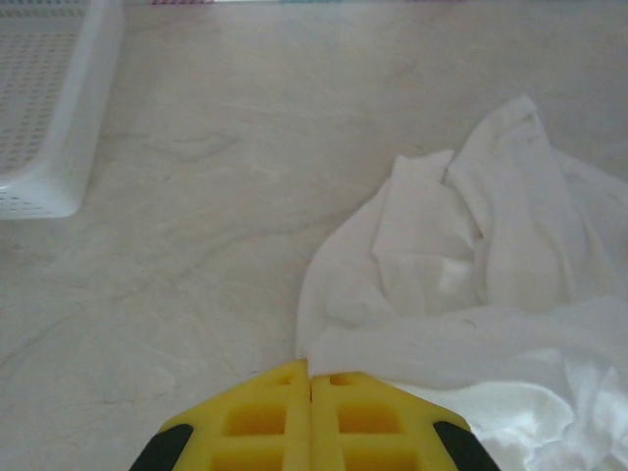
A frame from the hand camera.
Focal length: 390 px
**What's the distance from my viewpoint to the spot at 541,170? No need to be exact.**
0.35 metres.

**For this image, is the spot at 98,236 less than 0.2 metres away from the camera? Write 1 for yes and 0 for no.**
0

